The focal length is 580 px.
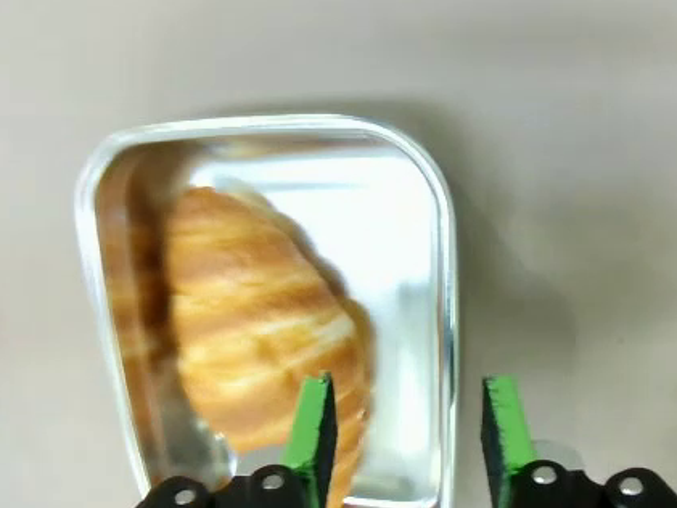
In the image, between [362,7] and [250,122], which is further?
[362,7]

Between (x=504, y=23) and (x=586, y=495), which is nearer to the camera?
(x=586, y=495)

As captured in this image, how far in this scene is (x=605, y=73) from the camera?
7.04 inches

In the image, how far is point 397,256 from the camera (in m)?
0.217

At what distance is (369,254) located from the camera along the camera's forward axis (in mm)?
221

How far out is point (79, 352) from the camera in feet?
0.940

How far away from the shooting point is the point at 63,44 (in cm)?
24.2

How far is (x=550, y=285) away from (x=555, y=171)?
42 mm

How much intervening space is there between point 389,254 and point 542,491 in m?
0.128

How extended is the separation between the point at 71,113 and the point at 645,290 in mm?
258

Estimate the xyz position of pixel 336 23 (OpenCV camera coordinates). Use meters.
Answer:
(-0.001, -0.085, 0.203)

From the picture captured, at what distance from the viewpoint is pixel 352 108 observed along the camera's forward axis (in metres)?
0.209

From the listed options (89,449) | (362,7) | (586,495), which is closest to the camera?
(586,495)

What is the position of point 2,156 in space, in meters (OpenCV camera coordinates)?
(-0.179, -0.050, 0.271)

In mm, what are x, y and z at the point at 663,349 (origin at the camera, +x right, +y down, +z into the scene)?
(123, 38, 196)

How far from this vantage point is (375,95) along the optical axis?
0.674 feet

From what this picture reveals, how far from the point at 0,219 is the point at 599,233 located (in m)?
0.293

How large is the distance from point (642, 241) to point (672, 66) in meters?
0.064

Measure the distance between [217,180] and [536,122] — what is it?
0.407 feet

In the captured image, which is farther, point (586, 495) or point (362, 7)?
point (362, 7)

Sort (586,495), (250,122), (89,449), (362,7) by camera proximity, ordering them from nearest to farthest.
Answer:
1. (586,495)
2. (250,122)
3. (362,7)
4. (89,449)

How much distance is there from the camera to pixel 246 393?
0.677ft

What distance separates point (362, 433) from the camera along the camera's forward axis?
22.8cm
